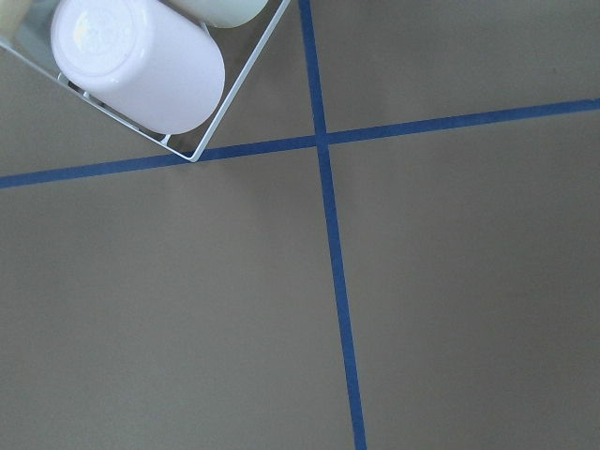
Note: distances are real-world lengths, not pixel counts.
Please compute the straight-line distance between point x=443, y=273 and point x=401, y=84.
Best guess: 17.3 centimetres.
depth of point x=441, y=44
39.4 centimetres from the camera.
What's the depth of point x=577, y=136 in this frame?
It's roughly 38.8 centimetres from the lens.
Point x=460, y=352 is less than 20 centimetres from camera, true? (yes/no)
No.
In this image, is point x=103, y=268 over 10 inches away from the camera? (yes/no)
Yes.
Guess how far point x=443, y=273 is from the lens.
That's 38.8 centimetres.
